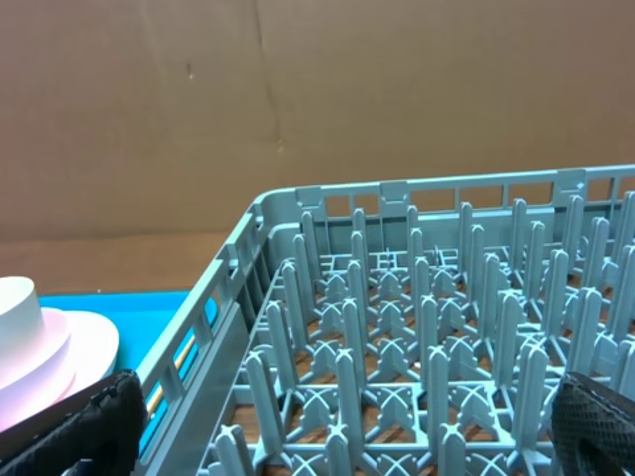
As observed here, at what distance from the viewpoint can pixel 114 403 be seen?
87mm

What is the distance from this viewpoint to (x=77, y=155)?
2.122 ft

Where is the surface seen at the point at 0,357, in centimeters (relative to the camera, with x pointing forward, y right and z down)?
(32.4, -22.8, 8.6)

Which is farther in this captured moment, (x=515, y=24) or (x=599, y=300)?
(x=515, y=24)

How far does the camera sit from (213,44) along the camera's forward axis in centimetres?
54.7

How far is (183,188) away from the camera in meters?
0.646

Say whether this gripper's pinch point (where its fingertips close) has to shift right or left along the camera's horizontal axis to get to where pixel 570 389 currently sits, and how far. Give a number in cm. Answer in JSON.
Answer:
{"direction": "right", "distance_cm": 4.6}

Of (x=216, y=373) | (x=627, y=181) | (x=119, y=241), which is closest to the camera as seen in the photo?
(x=216, y=373)

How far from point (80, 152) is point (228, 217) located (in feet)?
0.758

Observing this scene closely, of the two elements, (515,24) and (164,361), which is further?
(515,24)

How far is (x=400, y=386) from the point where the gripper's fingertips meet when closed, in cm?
23.5

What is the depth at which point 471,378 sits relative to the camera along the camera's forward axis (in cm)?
32.0

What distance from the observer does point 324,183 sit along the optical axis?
2.006 ft

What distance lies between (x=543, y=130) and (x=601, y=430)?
1.802ft

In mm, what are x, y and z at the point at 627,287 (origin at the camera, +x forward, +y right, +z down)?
(311, 238, 38)

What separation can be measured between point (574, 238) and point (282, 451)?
12.96 inches

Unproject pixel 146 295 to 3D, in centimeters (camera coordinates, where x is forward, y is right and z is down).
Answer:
(50.0, -19.3, 6.5)

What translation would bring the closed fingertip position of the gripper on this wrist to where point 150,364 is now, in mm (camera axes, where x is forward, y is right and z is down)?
(150, -99, 36)

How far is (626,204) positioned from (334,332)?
0.309m

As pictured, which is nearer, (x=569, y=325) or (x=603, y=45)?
(x=569, y=325)

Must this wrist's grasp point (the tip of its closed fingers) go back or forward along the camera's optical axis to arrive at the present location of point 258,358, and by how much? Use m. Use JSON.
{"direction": "forward", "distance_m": 0.168}

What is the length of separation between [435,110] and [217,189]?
327 mm

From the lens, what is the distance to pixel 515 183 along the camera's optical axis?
17.00 inches

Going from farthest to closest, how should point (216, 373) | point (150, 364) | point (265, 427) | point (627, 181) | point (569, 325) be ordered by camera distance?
point (627, 181)
point (569, 325)
point (216, 373)
point (265, 427)
point (150, 364)

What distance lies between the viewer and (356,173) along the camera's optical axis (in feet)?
1.961

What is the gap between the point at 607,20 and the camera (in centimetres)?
47.1

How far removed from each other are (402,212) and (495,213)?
98mm
